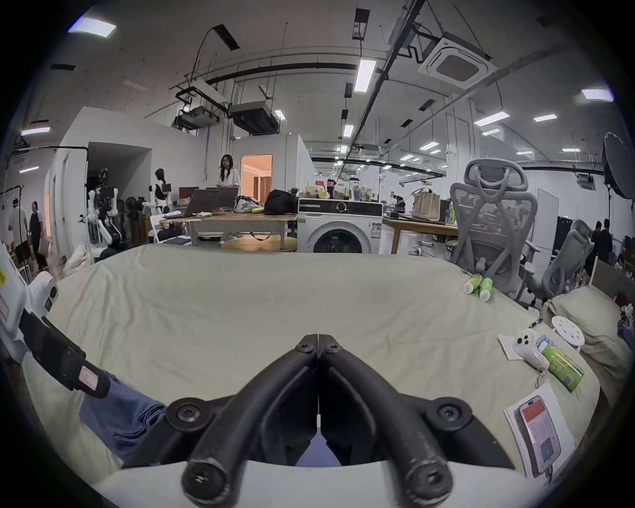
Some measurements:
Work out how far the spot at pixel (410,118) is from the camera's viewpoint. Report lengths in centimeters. Estimated at 605.6 cm.
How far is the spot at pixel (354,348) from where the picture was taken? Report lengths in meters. The camera is 0.320 m from the spot at pixel (354,348).
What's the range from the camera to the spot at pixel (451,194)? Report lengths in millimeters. 843 mm.
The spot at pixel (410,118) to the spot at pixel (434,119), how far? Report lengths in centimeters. Roughly 142.3 cm.
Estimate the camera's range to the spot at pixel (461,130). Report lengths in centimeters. 414.7 cm or so.
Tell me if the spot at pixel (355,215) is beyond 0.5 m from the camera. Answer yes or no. Yes
